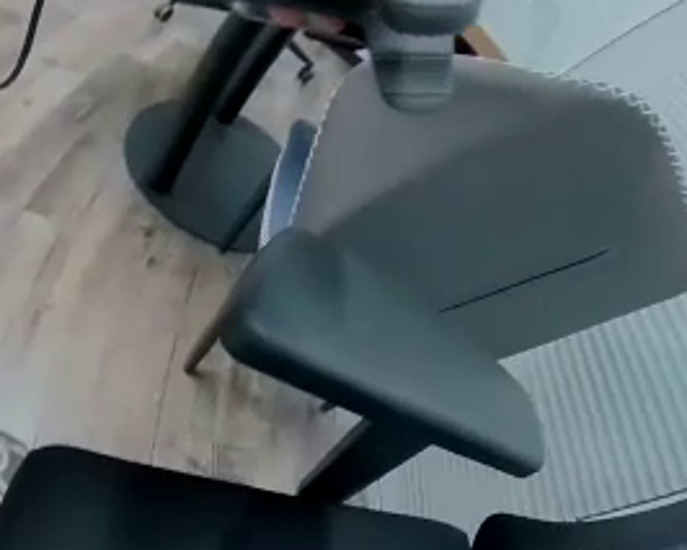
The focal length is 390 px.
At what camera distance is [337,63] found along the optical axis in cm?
252.2

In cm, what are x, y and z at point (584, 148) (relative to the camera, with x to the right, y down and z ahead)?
(16.4, -9.9, 24.7)

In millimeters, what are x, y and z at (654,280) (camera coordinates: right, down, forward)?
(332, -12, 343)

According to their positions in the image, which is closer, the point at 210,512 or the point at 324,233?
the point at 210,512

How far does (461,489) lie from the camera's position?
2.098ft

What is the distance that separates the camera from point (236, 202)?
1196 millimetres

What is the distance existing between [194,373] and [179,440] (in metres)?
0.151

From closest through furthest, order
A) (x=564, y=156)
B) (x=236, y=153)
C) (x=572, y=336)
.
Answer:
(x=564, y=156) → (x=572, y=336) → (x=236, y=153)

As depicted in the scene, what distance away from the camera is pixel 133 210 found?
100.7 cm

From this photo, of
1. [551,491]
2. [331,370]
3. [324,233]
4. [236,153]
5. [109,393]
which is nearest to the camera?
[331,370]

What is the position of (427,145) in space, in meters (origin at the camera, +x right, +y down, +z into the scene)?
(0.061, -0.102, 0.305)

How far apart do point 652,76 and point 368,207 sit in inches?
33.61

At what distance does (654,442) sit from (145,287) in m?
1.038

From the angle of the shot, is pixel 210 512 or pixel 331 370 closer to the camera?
pixel 331 370

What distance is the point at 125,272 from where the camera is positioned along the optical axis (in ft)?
2.936

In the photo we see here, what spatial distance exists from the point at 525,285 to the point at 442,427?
26.0 centimetres

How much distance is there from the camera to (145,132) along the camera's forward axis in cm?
115.6

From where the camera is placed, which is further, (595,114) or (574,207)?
(574,207)

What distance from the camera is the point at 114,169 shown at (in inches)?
41.43

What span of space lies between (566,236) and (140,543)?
0.422 meters

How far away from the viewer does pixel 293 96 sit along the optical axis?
6.234 ft

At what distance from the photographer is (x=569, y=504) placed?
18.01 inches

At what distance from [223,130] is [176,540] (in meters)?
1.343
